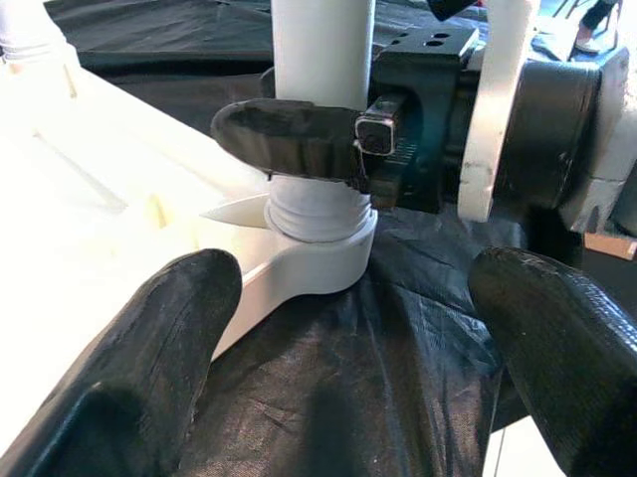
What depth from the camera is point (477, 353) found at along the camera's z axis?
17.5 centimetres

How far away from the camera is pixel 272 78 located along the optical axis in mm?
143

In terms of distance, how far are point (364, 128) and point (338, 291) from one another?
0.351 ft

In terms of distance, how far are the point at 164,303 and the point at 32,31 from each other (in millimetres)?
344

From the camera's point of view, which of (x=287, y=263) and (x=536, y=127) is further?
(x=287, y=263)

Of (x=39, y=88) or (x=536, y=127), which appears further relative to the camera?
(x=39, y=88)

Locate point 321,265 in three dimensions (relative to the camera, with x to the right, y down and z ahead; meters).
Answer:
(0.000, 0.011, 0.176)

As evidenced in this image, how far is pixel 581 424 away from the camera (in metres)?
0.063

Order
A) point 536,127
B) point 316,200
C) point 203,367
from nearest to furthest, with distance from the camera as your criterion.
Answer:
point 203,367 → point 536,127 → point 316,200

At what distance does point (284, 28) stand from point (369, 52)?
1.05 inches

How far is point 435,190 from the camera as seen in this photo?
123 millimetres

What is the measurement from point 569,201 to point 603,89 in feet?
0.096

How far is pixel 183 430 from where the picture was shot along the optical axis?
0.070 m

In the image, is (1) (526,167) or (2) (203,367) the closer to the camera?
(2) (203,367)

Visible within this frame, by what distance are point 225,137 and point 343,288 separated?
3.74 inches

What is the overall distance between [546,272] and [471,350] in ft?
0.364

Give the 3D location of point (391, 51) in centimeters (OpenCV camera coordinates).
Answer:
(2.0, -5.5, 11.7)

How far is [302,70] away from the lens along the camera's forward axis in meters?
0.122

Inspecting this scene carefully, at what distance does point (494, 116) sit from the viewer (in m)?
0.104

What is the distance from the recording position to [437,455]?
0.147 metres

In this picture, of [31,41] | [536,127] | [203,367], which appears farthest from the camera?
[31,41]

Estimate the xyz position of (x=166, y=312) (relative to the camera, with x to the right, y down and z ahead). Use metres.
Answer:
(-0.026, 0.012, 0.069)

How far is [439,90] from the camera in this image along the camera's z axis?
0.108 metres
